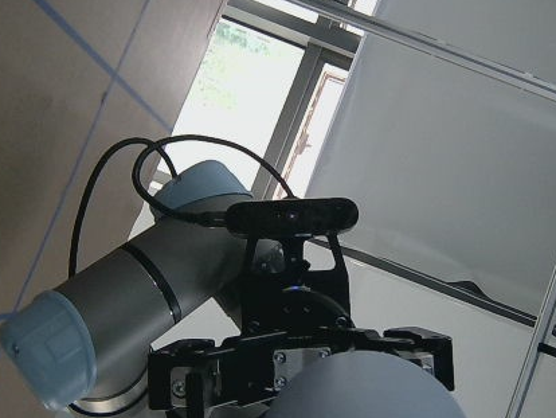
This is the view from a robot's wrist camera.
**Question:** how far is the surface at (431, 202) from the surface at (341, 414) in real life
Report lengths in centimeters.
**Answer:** 252.8cm.

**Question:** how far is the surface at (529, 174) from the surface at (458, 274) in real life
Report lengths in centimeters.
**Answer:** 52.8cm.

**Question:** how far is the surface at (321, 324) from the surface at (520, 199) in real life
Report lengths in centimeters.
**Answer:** 244.3cm.

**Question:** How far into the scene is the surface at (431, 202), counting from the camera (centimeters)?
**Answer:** 259.9cm.

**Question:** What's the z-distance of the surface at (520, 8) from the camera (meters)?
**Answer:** 2.717m.

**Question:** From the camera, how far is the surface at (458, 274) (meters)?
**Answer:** 2.573m.

